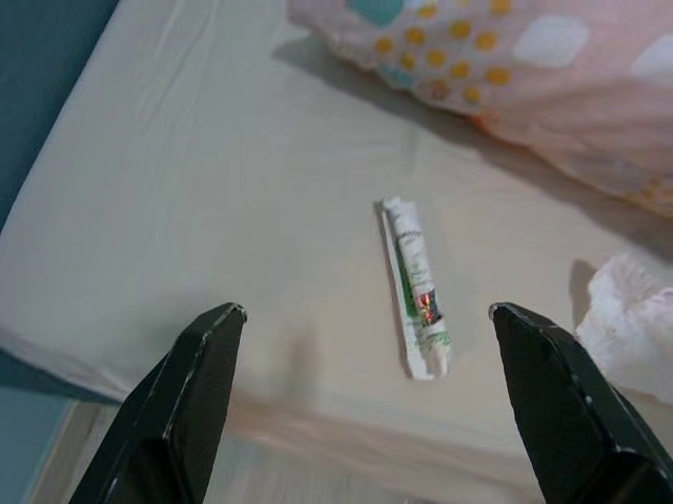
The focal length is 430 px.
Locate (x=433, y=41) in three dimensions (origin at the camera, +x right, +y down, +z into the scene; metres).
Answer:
(0.074, -0.166, 0.338)

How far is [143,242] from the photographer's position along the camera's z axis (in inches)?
15.52

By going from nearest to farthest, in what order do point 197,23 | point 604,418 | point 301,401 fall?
point 604,418 → point 301,401 → point 197,23

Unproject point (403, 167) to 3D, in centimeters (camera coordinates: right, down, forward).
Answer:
(5.7, -7.6, 39.2)

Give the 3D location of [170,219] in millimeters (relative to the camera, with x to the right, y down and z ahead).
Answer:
(-159, -29, 400)

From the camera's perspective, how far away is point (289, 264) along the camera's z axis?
36.7 cm

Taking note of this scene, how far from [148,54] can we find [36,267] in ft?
0.90

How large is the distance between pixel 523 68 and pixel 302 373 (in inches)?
10.91

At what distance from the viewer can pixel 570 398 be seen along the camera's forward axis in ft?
0.25

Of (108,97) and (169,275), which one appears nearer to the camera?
(169,275)

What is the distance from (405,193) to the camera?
380 mm

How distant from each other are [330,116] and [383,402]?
0.27m

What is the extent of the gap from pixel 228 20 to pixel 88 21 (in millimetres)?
163

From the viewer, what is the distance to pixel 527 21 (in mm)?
296

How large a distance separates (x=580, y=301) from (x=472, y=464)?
0.15 metres

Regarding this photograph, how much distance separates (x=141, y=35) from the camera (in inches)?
20.32

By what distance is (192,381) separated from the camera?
7.7cm

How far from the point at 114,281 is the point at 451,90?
1.103 feet

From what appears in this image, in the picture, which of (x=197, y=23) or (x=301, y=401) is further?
(x=197, y=23)

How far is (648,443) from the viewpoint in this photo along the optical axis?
0.06 metres

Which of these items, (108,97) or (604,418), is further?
(108,97)

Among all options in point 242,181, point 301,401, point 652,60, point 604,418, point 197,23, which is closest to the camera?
point 604,418

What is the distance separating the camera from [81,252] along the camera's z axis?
0.40 metres
